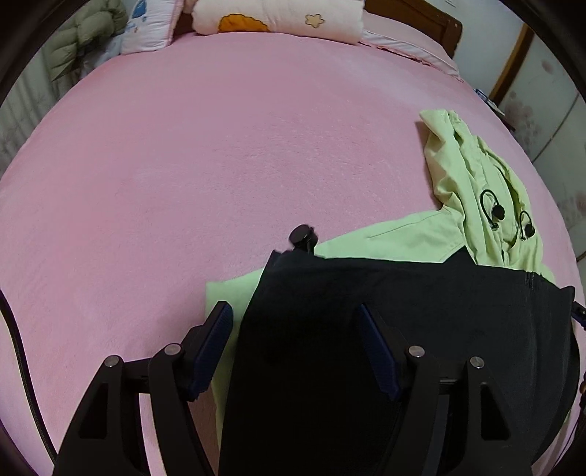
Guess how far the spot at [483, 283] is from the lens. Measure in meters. The spot at [483, 283] has a depth from the camera of 0.143 meters.
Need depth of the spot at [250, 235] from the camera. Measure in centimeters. The z-distance from the camera to the spot at [250, 235] is 15.9 centimeters.
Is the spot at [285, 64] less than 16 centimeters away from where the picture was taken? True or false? False.
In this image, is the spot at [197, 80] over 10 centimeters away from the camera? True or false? True.
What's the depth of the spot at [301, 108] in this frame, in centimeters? The camera sees the spot at [301, 108] at a depth of 24.7 centimeters.
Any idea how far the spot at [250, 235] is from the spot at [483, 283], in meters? A string stretched from the spot at [250, 235] to the spot at [483, 283] would measure 0.201 meters.
